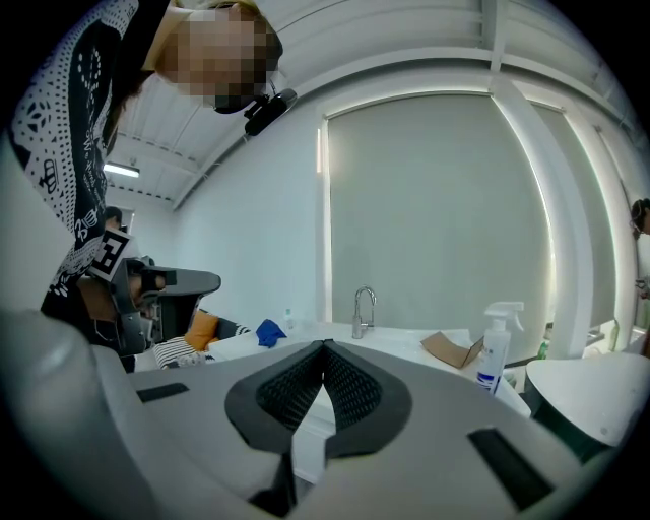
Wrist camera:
Prompt: Can you tell how far the spot at column 328, row 235 is from the camera? Give it in cm.
Response: 103.9cm

Prompt: How far is the spot at column 386, row 254 from me, looking through this camera? Give it in cm.
Response: 86.8cm

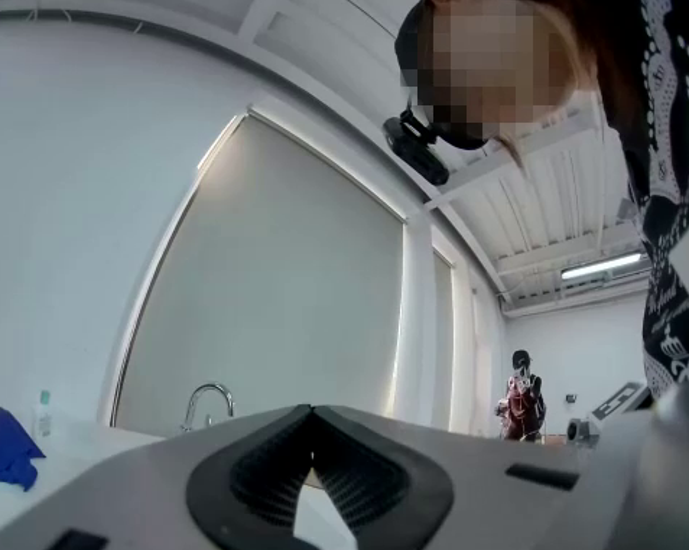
Prompt: Can you tell how far the spot at column 312, row 103 is from the camera? Give it in cm.
Response: 138.4cm

Prompt: How far is the spot at column 419, row 402 from me, looking through this camera? Give it in cm.
Response: 130.5cm

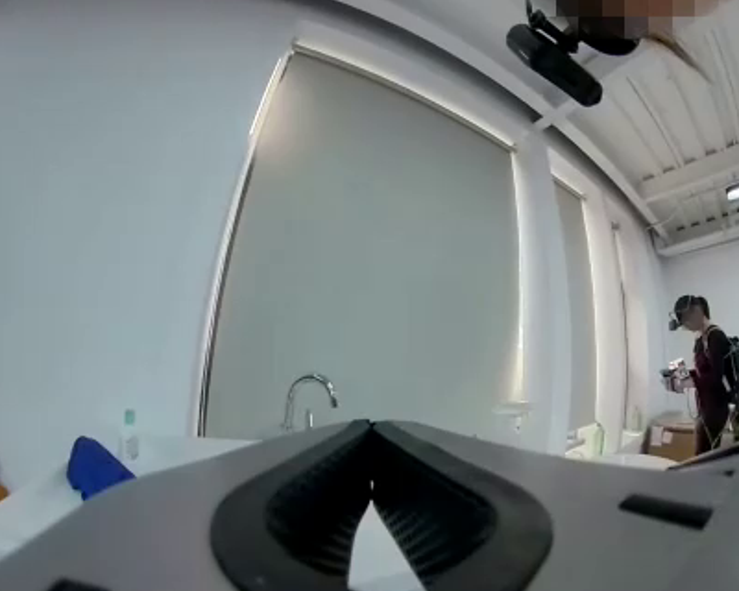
Prompt: Can you tell how far the spot at column 300, row 144 is from the camera? Give it in cm.
Response: 109.1cm

Prompt: How far is the spot at column 329, row 226 from me, looking through this camera? Give it in cm.
Response: 108.6cm

